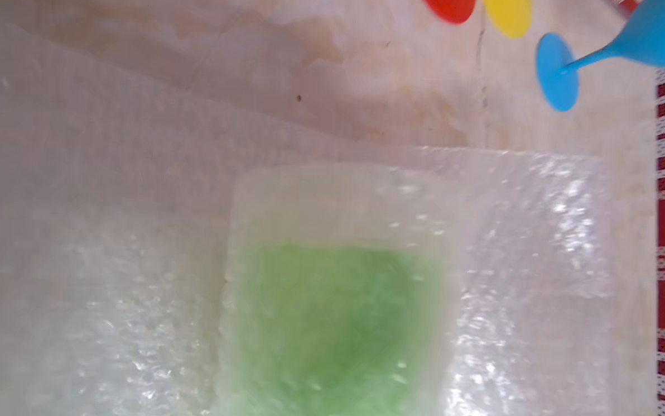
Question: Compare the depth of the surface at (299, 50) and the surface at (92, 107). Which is farther?
Answer: My answer is the surface at (299, 50).

Question: Compare the depth of the surface at (117, 208) and the surface at (604, 4). Which is farther?
Answer: My answer is the surface at (604, 4).

Question: Compare the depth of the surface at (32, 40) and the surface at (607, 150). Which is farther?
Answer: My answer is the surface at (607, 150).

Question: So is the surface at (325, 6) further from the camera than 6 in, would you say? Answer yes or no.
Answer: Yes.

Question: From the surface at (325, 6), how far is the surface at (117, 208)?
Answer: The distance is about 6.8 in.

Question: Between the surface at (92, 107) and the surface at (604, 4), how far is it?
Answer: About 21.7 in.

